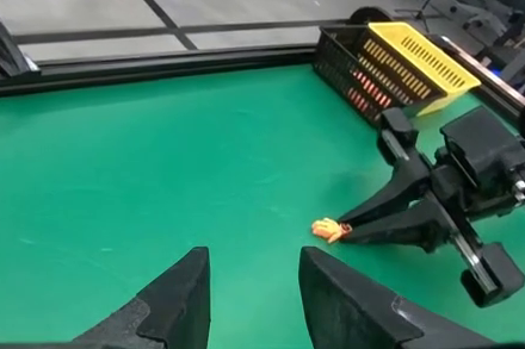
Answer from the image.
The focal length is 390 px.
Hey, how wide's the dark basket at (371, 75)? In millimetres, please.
156 millimetres.

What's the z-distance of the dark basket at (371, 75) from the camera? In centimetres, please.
45.1 centimetres.

